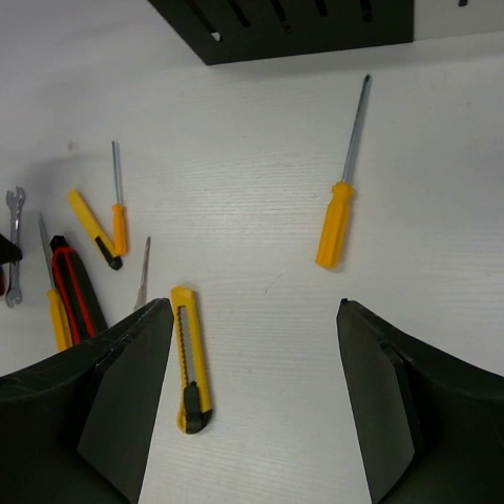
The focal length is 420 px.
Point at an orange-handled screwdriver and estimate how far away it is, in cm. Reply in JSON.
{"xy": [338, 210], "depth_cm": 32.6}
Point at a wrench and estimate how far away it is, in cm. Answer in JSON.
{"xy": [15, 200], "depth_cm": 46.8}
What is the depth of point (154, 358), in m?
0.128
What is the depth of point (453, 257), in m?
0.304
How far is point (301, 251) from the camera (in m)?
0.344
